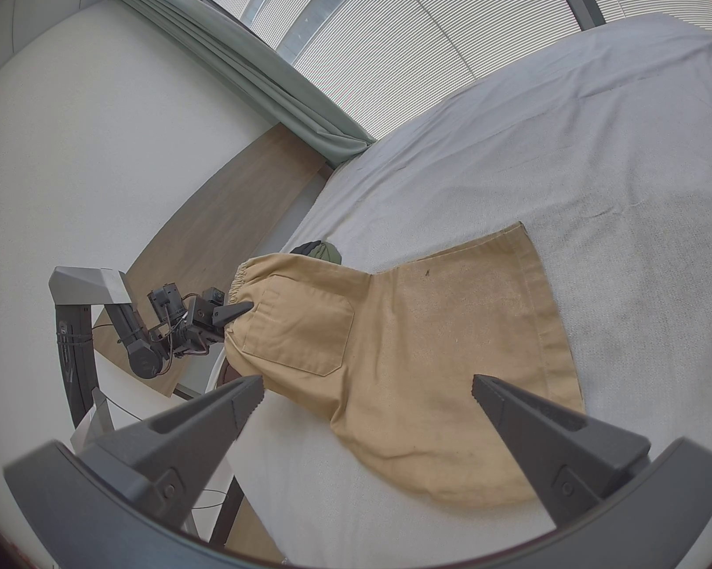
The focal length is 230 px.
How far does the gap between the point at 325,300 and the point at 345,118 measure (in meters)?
1.189

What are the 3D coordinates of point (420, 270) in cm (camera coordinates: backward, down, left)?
(-31.2, -1.9, -9.0)

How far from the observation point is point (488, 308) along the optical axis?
21.2cm

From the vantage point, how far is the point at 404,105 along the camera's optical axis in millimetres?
971

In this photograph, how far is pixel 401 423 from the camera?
21.2 cm

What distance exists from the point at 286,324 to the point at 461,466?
0.248m

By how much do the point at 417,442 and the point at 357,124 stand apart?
138.1 cm

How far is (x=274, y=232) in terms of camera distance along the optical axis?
3.552ft

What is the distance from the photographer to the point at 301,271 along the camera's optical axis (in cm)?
33.2

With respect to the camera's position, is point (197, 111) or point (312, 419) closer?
point (312, 419)

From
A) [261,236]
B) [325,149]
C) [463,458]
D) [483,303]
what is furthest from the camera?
[325,149]

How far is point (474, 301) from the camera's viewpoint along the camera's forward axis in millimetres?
229

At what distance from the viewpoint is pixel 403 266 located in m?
0.338

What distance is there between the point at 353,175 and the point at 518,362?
95.5cm

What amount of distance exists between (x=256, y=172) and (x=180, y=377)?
101.0 cm

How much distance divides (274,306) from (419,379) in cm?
20.2

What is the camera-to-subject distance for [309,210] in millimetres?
1105

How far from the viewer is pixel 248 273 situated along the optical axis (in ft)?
1.081

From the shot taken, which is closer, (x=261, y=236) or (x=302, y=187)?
(x=261, y=236)

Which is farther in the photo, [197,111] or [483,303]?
[197,111]

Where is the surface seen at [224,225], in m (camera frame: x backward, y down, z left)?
(-0.931, -0.259, 0.597)

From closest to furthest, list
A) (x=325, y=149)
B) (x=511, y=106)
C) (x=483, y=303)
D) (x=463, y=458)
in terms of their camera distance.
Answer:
(x=463, y=458) < (x=483, y=303) < (x=511, y=106) < (x=325, y=149)

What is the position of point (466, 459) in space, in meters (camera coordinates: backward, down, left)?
(-0.149, 0.145, -0.088)
